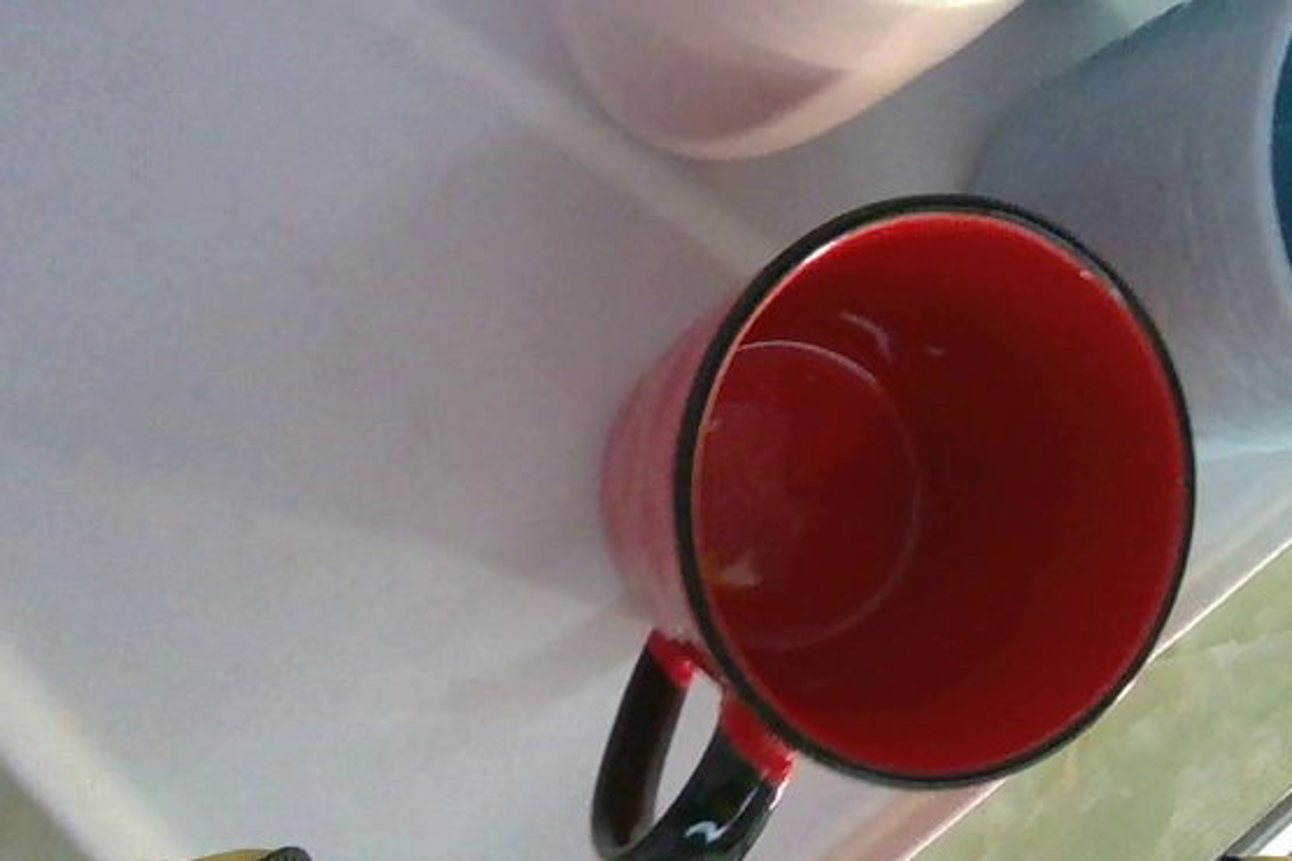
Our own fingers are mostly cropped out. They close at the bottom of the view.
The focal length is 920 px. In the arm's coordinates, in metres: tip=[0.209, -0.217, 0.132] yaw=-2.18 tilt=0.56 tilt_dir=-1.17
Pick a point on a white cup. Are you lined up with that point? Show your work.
White cup: pixel (706, 77)
Going straight down, the gripper lands at: (596, 663)
Error right in the image ≈ 0.009 m
Error up in the image ≈ 0.104 m
Image right, in the arm's axes = (cos(yaw), sin(yaw)) = (cos(-2.18), sin(-2.18)) = (-0.572, -0.820)
Image up, in the arm's axes = (-sin(yaw), cos(yaw)) = (0.820, -0.572)
Move = error right × image right + error up × image up = 0.009 × (-0.572, -0.820) + 0.104 × (0.820, -0.572) = (0.080, -0.067) m
Goal = tip + move = (0.209, -0.217) + (0.080, -0.067) = (0.289, -0.284) m
Length of the move = √(0.080² + (-0.067)²) = 0.104 m
Lined up (within 0.02 m)? 0.104 ≥ 0.02, so no
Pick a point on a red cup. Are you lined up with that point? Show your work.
Red cup: pixel (902, 480)
Going straight down, the gripper lands at: (596, 663)
Error right in the image ≈ 0.071 m
Error up in the image ≈ 0.042 m
Image right, in the arm's axes = (cos(yaw), sin(yaw)) = (cos(-2.18), sin(-2.18)) = (-0.572, -0.820)
Image up, in the arm's axes = (-sin(yaw), cos(yaw)) = (0.820, -0.572)
Move = error right × image right + error up × image up = 0.071 × (-0.572, -0.820) + 0.042 × (0.820, -0.572) = (-0.006, -0.082) m
Goal = tip + move = (0.209, -0.217) + (-0.006, -0.082) = (0.203, -0.299) m
Length of the move = √((-0.006)² + (-0.082)²) = 0.082 m
Lined up (within 0.02 m)? 0.082 ≥ 0.02, so no
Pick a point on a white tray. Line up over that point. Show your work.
White tray: pixel (343, 275)
Going straight down, the gripper lands at: (596, 663)
Error right in the image ≈ -0.051 m
Error up in the image ≈ 0.082 m
Image right, in the arm's axes = (cos(yaw), sin(yaw)) = (cos(-2.18), sin(-2.18)) = (-0.572, -0.820)
Image up, in the arm's axes = (-sin(yaw), cos(yaw)) = (0.820, -0.572)
Move = error right × image right + error up × image up = -0.051 × (-0.572, -0.820) + 0.082 × (0.820, -0.572) = (0.096, -0.005) m
Goal = tip + move = (0.209, -0.217) + (0.096, -0.005) = (0.305, -0.222) m
Length of the move = √(0.096² + (-0.005)²) = 0.096 m
Lined up to begin with (within 0.02 m)? 0.096 ≥ 0.02, so no
